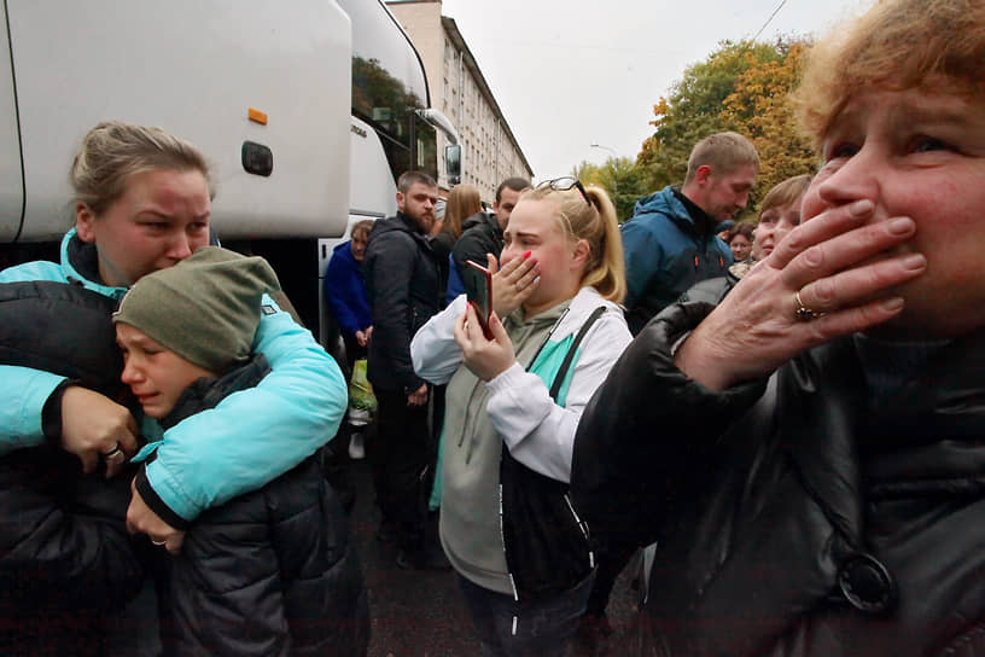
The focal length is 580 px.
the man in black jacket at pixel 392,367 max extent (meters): 1.77
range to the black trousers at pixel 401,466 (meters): 2.64
